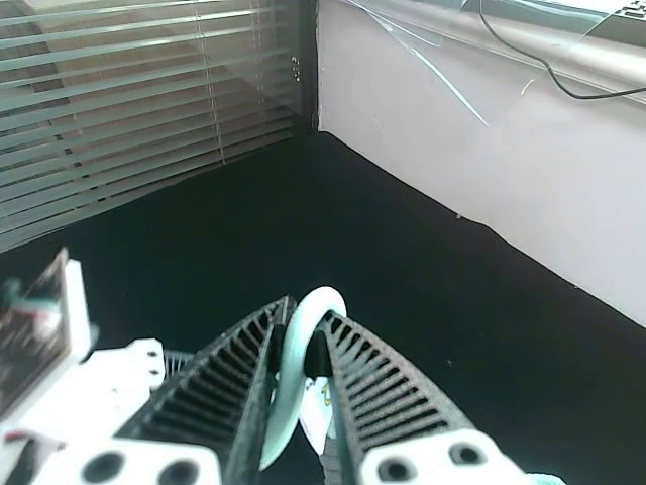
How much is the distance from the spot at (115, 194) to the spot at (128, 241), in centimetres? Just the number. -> 10.6
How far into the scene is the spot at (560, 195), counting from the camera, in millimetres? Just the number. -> 526
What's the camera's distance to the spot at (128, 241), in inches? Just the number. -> 25.3
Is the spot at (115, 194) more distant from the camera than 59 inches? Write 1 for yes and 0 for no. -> 0
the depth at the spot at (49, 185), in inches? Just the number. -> 25.2
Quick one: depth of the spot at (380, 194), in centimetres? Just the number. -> 73.3
